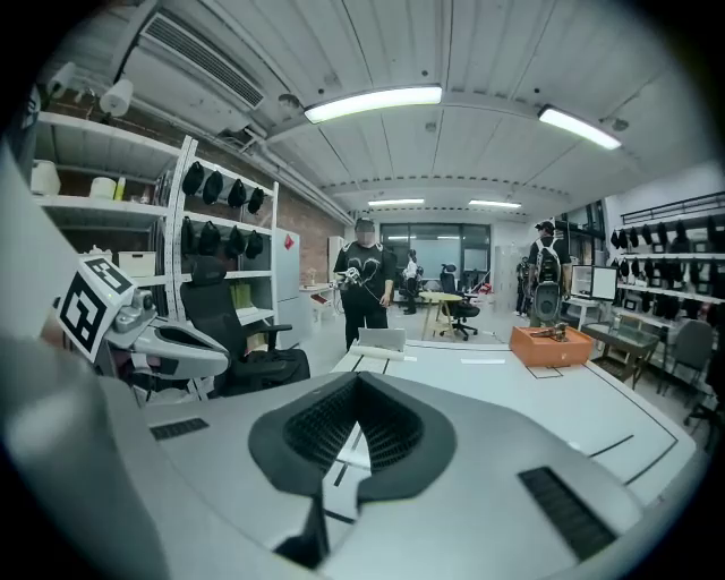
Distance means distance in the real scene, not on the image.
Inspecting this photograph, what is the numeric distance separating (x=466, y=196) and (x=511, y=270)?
2344 mm

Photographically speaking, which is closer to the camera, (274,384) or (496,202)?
(274,384)

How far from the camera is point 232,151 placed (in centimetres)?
145.9

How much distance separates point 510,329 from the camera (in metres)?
2.630

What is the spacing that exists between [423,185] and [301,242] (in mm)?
2686

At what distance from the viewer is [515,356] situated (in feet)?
1.358

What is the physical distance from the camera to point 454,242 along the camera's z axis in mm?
4701

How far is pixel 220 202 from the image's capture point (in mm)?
1490

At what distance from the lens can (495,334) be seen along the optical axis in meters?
2.443

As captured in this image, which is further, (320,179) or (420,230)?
(420,230)

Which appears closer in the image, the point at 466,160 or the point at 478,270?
the point at 466,160

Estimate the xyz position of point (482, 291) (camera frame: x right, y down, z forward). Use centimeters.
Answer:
(363.4, 10.8, 457.2)

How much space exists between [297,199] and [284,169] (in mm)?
961

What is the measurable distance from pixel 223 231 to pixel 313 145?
1919 mm

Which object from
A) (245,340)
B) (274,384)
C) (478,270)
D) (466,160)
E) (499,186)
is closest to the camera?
(274,384)

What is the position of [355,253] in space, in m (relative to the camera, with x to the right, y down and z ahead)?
(-0.069, -0.328, 1.573)

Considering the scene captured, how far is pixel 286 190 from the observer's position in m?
2.678

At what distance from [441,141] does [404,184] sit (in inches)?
49.00

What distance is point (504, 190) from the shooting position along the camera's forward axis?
256.6 cm

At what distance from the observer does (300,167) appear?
8.640ft

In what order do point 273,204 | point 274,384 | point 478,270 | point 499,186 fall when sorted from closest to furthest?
point 274,384, point 273,204, point 499,186, point 478,270

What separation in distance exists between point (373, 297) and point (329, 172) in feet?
9.117

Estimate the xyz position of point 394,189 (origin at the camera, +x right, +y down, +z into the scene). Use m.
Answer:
(0.663, -2.025, 3.191)
